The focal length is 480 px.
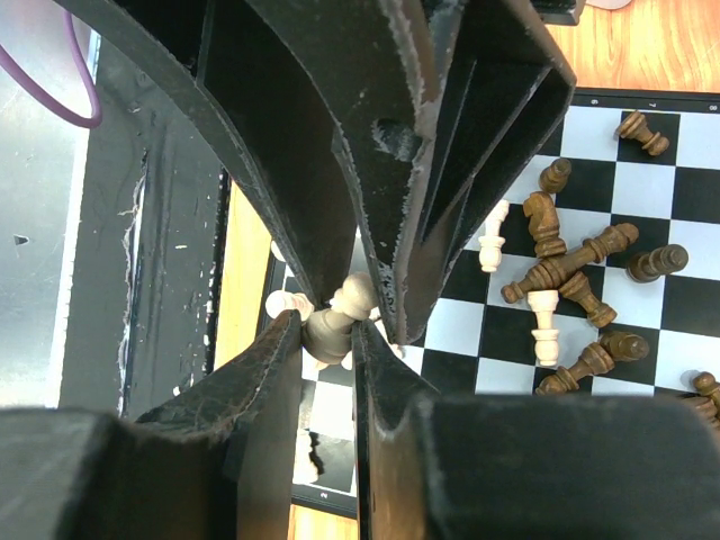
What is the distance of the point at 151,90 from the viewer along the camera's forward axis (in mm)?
367

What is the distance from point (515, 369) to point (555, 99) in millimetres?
202

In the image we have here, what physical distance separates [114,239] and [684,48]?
0.410 meters

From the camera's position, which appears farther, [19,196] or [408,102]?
[19,196]

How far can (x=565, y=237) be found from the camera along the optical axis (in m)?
0.288

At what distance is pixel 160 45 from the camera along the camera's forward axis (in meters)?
0.082

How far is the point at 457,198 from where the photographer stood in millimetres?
113

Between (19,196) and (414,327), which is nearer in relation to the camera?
(414,327)

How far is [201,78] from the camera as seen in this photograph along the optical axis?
0.088 meters

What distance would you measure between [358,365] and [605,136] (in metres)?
0.260

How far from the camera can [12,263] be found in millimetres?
376

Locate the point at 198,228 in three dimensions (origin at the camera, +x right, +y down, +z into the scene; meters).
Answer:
(-0.119, -0.030, 0.353)

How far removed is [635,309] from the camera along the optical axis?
0.909ft

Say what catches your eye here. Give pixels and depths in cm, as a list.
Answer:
- board [705, 195]: 27.7 cm

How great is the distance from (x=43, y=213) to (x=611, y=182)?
411 millimetres

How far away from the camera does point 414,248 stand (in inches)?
4.40

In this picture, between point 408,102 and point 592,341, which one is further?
point 592,341

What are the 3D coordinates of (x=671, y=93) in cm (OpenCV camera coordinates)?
(18.4, -10.4, 28.7)
